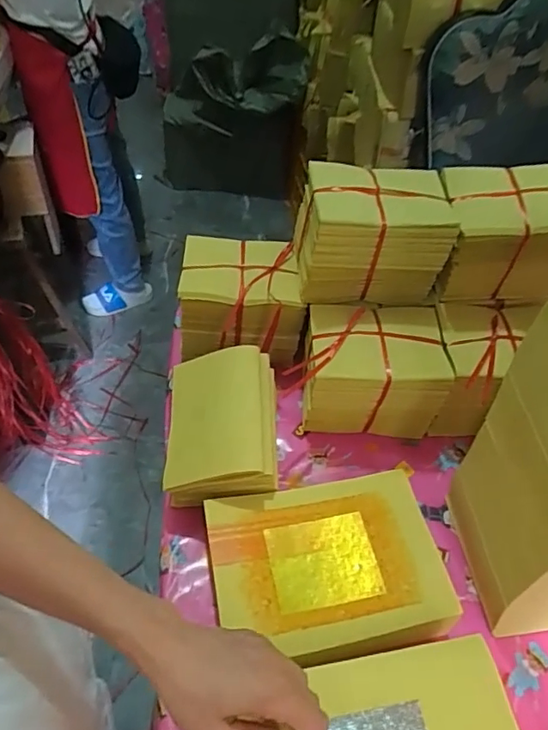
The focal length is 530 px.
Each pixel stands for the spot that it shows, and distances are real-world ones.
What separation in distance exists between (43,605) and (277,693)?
0.538 feet

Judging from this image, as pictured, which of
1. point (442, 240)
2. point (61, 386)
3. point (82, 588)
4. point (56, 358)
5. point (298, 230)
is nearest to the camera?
point (82, 588)

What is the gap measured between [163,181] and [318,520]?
2006 millimetres

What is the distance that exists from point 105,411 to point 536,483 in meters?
1.33

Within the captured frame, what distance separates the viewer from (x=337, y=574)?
1.738 ft

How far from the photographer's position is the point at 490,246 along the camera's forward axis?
0.61 meters

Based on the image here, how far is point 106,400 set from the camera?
5.250ft

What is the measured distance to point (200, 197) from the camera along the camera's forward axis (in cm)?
226.0

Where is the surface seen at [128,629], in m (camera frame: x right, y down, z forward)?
(-0.094, 0.171, 0.340)

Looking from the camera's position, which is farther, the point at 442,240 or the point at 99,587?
the point at 442,240

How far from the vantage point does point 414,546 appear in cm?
55.0

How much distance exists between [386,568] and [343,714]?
0.15 meters

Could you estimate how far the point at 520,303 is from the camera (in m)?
0.69

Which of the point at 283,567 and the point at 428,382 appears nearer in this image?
the point at 283,567

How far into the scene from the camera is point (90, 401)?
62.28 inches

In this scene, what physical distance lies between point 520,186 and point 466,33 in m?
0.61

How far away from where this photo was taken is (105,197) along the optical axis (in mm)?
1522

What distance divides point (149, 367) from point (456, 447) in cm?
118.6

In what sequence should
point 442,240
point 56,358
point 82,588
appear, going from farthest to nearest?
point 56,358 > point 442,240 > point 82,588

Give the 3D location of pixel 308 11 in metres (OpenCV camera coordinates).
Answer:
(0.116, -1.180, 1.761)

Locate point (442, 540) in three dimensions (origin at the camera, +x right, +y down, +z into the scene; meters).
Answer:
(0.197, 0.205, 0.615)

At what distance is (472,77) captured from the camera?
1.08m

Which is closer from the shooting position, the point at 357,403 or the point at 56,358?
the point at 357,403
